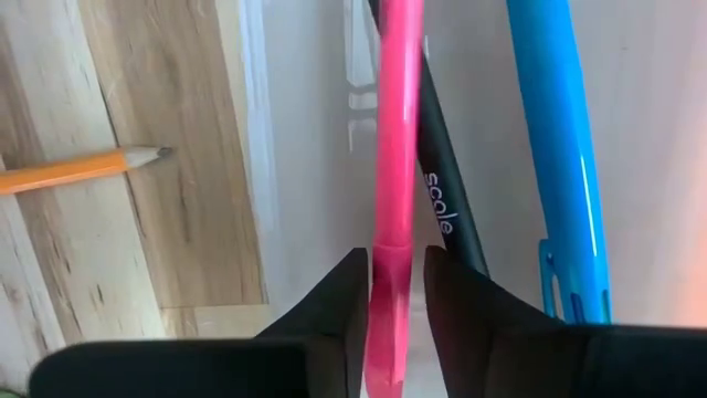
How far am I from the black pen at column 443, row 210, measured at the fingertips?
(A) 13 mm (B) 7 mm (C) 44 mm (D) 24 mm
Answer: D
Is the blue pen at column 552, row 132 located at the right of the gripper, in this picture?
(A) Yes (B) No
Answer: A
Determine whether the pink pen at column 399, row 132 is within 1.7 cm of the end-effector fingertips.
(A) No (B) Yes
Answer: A
